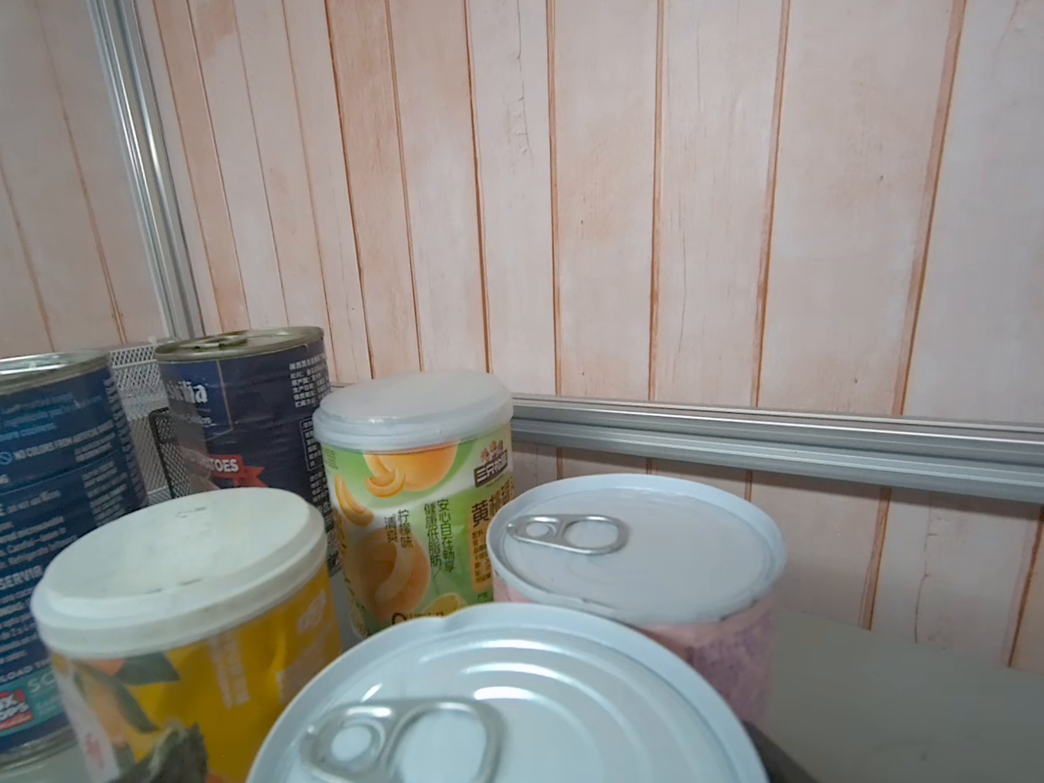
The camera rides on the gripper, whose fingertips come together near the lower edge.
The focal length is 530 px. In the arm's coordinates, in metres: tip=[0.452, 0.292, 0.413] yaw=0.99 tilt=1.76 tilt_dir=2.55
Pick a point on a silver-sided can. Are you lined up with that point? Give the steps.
Silver-sided can: at (508, 773)
Where the gripper would land if it went straight down: (451, 754)
Offset right in the picture ≈ 0.009 m
Offset up in the picture ≈ -0.014 m
Picture right, in the arm's axes = (cos(yaw), sin(yaw)) = (cos(0.99), sin(0.99)) = (0.549, 0.836)
Picture up, in the arm's axes = (-sin(yaw), cos(yaw)) = (-0.836, 0.549)
Move = offset right × picture right + offset up × picture up = 0.009 × (0.549, 0.836) + (-0.014) × (-0.836, 0.549) = (0.017, 0.000) m
New position = tip + move = (0.452, 0.292) + (0.017, 0.000) = (0.469, 0.292) m
Distance to move = √(0.017² + 0.000²) = 0.017 m
Lined up (within 0.02 m)? 0.017 < 0.02, so yes
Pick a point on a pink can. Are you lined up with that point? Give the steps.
Pink can: at (662, 555)
Where the gripper would land if it went straight down: (451, 754)
Offset right in the picture ≈ 0.054 m
Offset up in the picture ≈ 0.044 m
Picture right, in the arm's axes = (cos(yaw), sin(yaw)) = (cos(0.99), sin(0.99)) = (0.549, 0.836)
Picture up, in the arm's axes = (-sin(yaw), cos(yaw)) = (-0.836, 0.549)
Move = offset right × picture right + offset up × picture up = 0.054 × (0.549, 0.836) + 0.044 × (-0.836, 0.549) = (-0.007, 0.069) m
New position = tip + move = (0.452, 0.292) + (-0.007, 0.069) = (0.445, 0.361) m
Distance to move = √((-0.007)² + 0.069²) = 0.069 m
Lined up (within 0.02 m)? 0.069 ≥ 0.02, so no
